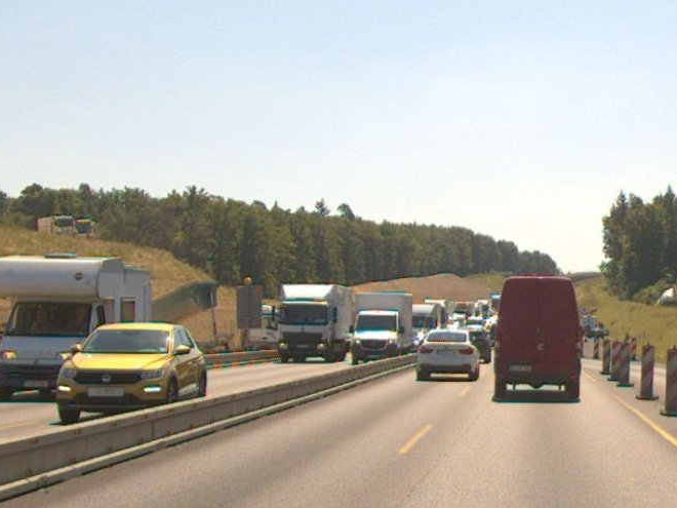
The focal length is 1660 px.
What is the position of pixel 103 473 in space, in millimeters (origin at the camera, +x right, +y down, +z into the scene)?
(-2485, 2233, 18055)

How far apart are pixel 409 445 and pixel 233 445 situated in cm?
231

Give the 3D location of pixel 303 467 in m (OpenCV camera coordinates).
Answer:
(-0.40, 2.29, 18.83)

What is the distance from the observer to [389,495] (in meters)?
15.5

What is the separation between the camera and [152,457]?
20.0 m

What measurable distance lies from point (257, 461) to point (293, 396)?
41.0 ft

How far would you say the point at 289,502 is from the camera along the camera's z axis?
1494 centimetres

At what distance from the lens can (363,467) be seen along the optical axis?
1877 cm

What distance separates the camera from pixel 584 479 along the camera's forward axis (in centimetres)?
1703

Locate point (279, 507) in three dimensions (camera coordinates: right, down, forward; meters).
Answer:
(-0.51, 2.11, 14.58)

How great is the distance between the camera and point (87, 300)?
1457 inches

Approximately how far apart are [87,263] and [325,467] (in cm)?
1877

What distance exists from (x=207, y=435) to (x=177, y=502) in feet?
29.3

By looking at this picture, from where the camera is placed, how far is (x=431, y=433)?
2474 centimetres

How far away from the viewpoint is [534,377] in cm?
3579

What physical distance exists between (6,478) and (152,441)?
18.2 feet

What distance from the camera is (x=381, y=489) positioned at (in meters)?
16.1

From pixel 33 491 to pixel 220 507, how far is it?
2226 mm
